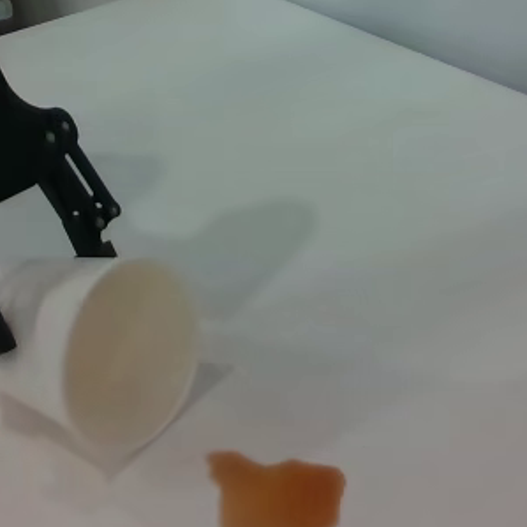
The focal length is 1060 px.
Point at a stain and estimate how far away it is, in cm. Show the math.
Location: (275, 492)
Endpoints: (219, 491), (342, 491)
Size in pixels = 342 - 219 = 123 px
Actual size ≈ 4.5 cm
Distance = focal length · actual size / size in pixels = 1060 · 4.5 / 123 = 38.8 cm
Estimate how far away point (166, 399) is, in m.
0.416
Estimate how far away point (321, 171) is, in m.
0.602
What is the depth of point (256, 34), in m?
0.817
